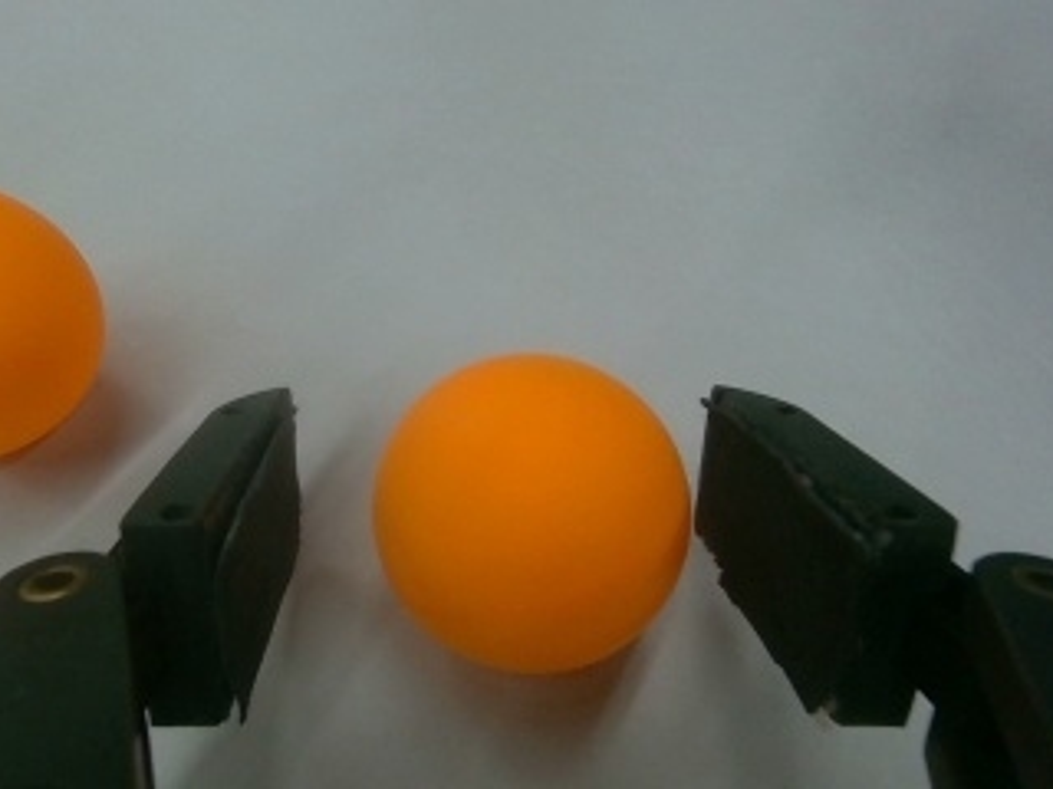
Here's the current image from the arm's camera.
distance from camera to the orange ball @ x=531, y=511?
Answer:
roughly 7.5 cm
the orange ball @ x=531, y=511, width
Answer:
roughly 3.7 cm
